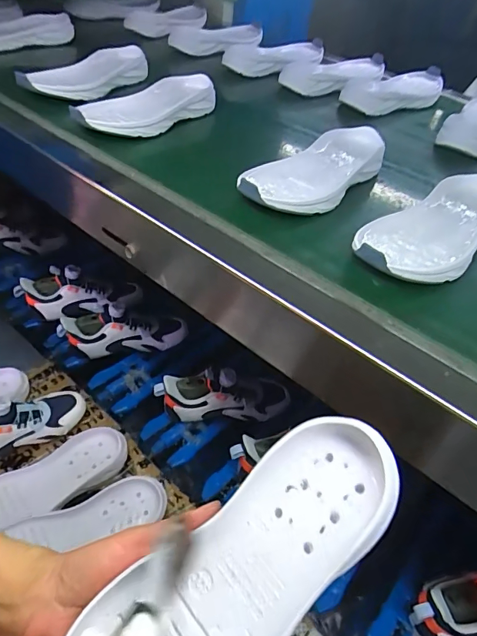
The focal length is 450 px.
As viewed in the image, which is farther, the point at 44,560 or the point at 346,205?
the point at 346,205

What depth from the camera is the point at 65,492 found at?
59.6 cm

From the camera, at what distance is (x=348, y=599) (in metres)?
0.932

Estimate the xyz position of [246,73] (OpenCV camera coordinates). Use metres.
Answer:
(0.014, -0.427, 0.783)

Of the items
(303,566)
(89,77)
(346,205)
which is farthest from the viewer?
(89,77)

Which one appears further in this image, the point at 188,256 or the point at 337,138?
the point at 188,256

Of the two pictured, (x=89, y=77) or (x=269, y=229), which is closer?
(x=269, y=229)

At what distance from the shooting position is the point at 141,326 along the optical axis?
0.802m

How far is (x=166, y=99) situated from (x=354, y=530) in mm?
575

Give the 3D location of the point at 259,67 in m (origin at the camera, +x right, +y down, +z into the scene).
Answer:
(0.037, -0.434, 0.777)

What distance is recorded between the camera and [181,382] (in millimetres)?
698

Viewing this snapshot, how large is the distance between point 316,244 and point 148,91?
1.164 ft

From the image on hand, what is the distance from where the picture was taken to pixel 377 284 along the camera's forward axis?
1.315ft

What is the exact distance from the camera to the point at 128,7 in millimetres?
949

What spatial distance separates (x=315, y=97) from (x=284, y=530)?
684 mm

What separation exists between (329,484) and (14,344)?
28.57 inches

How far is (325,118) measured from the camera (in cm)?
72.7

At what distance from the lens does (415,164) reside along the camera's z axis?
1.954 ft

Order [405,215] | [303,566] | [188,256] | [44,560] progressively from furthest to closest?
[188,256]
[405,215]
[44,560]
[303,566]

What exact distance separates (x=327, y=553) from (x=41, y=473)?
48.4 centimetres

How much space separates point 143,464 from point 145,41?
81.7 centimetres

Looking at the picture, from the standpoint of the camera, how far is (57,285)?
83.8 cm

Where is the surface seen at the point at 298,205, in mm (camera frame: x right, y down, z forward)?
(60, -113, 453)
